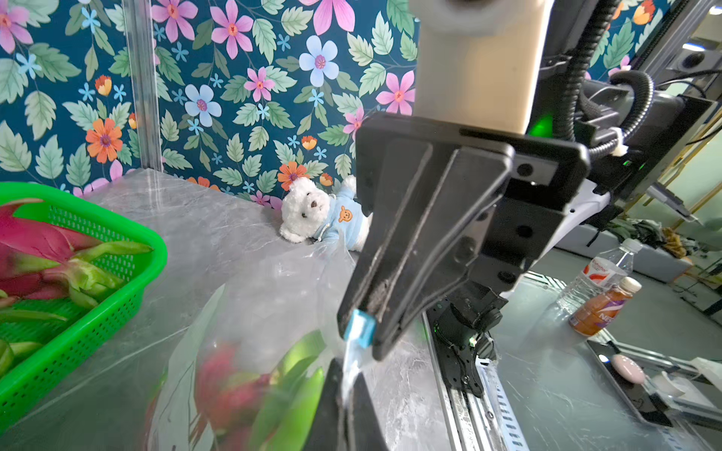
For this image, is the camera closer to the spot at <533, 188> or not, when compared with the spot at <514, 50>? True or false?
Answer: False
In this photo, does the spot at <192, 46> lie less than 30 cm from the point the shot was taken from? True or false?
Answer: False
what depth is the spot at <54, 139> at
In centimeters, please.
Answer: In camera coordinates, the spot at <54, 139> has a depth of 43.6 cm.
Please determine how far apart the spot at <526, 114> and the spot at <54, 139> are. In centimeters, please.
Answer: The Euclidean distance from the spot at <526, 114> to the spot at <54, 139> measures 68.0 cm.
